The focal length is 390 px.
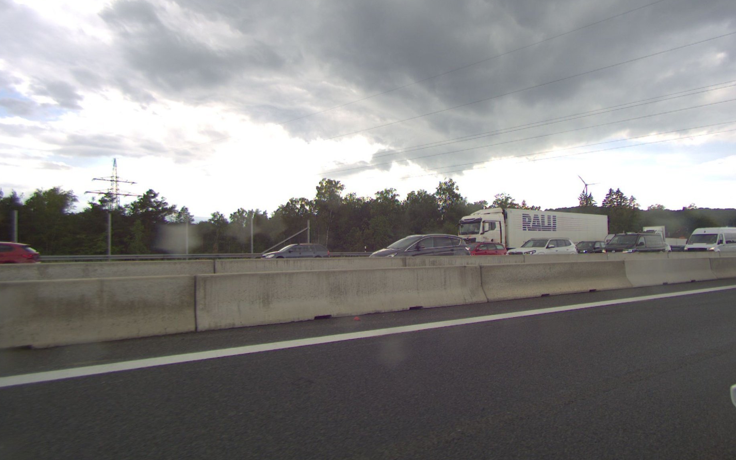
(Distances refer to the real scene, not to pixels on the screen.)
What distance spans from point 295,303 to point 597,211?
121 ft

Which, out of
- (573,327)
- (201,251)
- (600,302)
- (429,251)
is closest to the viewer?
(573,327)

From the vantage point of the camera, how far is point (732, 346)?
5.41m

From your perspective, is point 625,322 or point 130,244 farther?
point 130,244

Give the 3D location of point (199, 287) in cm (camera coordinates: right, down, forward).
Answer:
(-255, 83, 596)

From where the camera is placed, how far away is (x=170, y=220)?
62.1m

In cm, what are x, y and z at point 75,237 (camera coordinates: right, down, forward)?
(-4167, 111, 5609)

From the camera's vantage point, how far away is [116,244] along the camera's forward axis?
5474cm

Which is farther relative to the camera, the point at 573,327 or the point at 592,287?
the point at 592,287

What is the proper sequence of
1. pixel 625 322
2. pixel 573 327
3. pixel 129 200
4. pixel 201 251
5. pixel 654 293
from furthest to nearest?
pixel 129 200 → pixel 201 251 → pixel 654 293 → pixel 625 322 → pixel 573 327

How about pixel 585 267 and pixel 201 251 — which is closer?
pixel 585 267

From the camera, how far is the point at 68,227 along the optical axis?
5722cm

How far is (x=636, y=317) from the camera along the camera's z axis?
722 centimetres

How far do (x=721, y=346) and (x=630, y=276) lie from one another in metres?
7.60

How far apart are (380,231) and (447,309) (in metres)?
68.4

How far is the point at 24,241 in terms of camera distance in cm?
1588

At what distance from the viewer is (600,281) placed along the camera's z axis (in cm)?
1112

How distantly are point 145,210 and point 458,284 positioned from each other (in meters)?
61.3

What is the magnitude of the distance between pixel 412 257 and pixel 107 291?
940cm

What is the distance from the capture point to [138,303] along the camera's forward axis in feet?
18.2

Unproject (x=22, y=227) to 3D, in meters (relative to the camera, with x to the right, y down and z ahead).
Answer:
(-44.42, -0.31, 50.73)

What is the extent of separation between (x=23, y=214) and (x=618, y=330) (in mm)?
65221

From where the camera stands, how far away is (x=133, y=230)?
176 ft
